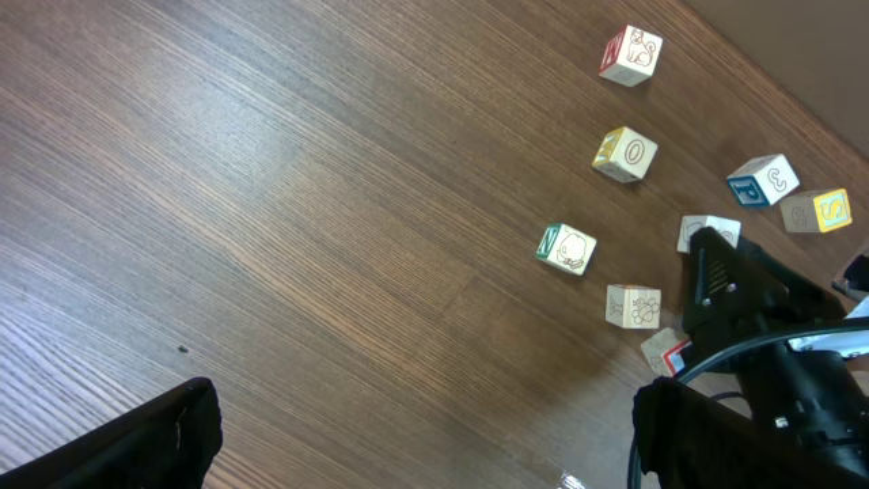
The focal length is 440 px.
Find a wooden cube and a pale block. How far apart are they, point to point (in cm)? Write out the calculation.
Wooden cube: at (565, 249), depth ~ 32.8 cm
Pale block: at (632, 53), depth ~ 32.9 cm
Difference across the image ~ 15.6 cm
Depth difference = 32.9 - 32.8 = 0.1 cm
Total distance = sqrt(difference across the image**2 + depth difference**2) = sqrt(15.6**2 + 0.1**2) = 15.6 cm
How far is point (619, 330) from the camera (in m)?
0.367
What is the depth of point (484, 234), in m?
0.352
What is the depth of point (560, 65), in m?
0.355
